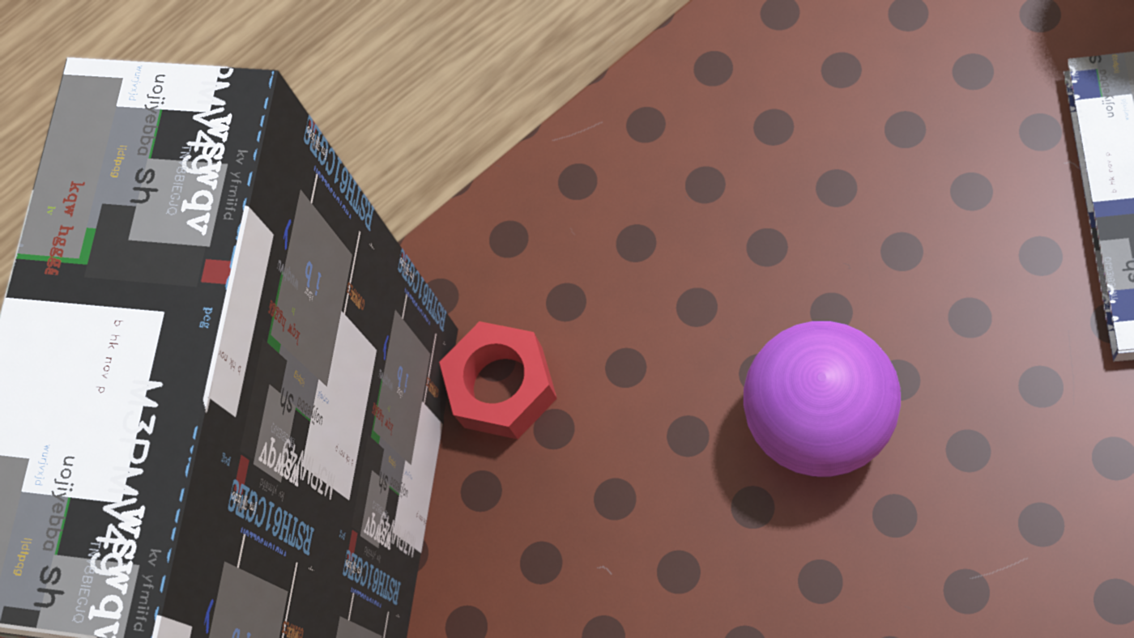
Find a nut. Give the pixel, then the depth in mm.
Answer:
(480, 355), 610 mm

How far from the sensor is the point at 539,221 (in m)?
0.64

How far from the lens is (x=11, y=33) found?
1.81m

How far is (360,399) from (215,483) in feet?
0.38

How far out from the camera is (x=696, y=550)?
58.6 centimetres

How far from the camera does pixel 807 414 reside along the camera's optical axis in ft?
1.78

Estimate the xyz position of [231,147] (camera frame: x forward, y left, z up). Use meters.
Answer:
(0.411, 0.089, 0.045)

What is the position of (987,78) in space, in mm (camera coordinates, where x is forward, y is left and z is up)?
(629, -170, 97)

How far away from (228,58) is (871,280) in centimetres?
128.1

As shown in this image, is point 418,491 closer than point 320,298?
No

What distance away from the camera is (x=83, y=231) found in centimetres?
40.9

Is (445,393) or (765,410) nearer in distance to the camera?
(765,410)

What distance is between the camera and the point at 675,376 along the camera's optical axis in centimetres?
60.9

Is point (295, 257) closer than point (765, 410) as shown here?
Yes

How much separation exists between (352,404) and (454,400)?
98mm

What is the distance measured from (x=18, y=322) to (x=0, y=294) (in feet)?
4.55

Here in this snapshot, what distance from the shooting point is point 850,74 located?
63.9cm

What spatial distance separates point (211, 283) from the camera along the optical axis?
0.40 meters
